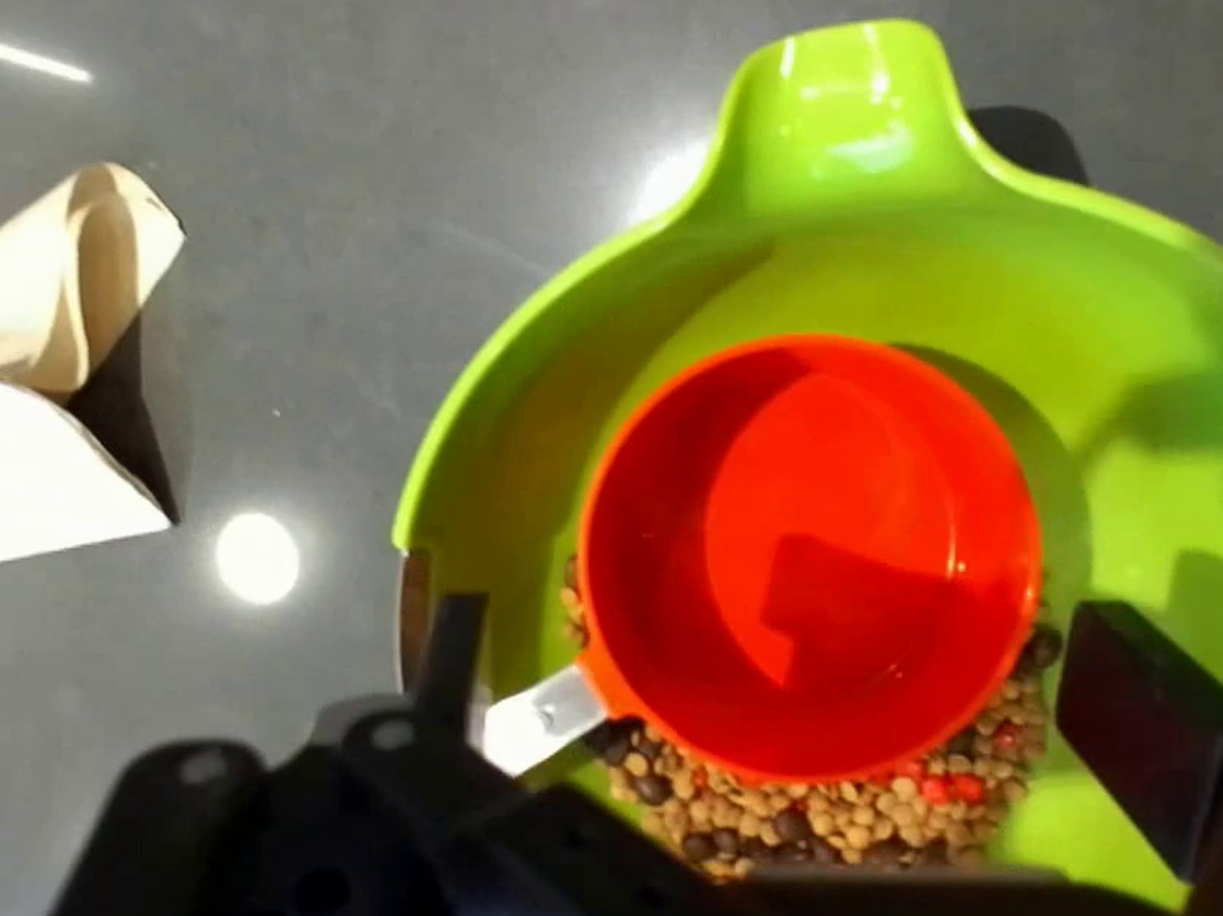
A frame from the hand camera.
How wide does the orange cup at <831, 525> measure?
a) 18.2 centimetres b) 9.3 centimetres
b)
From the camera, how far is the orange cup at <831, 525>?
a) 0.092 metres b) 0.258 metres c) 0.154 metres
b)
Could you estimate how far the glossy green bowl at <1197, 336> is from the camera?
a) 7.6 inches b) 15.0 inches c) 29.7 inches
a)
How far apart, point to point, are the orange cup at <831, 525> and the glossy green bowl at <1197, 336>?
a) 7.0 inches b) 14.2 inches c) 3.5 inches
c)
